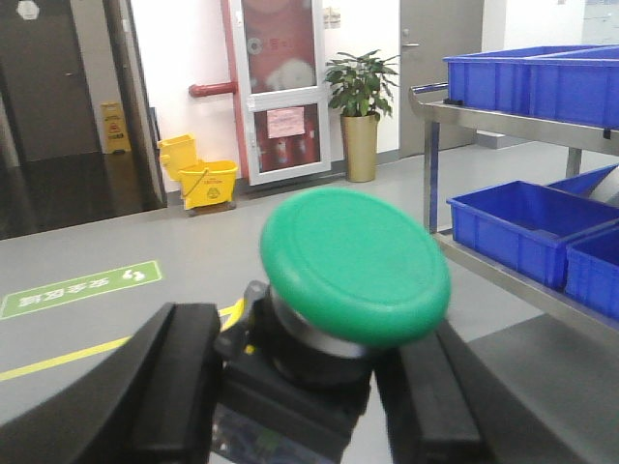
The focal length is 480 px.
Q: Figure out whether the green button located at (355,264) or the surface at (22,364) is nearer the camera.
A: green button located at (355,264)
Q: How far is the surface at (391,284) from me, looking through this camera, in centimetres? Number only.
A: 9.1
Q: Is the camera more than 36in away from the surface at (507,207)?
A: Yes.
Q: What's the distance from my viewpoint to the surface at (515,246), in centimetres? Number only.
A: 152.7
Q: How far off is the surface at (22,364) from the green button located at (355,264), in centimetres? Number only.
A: 230.5
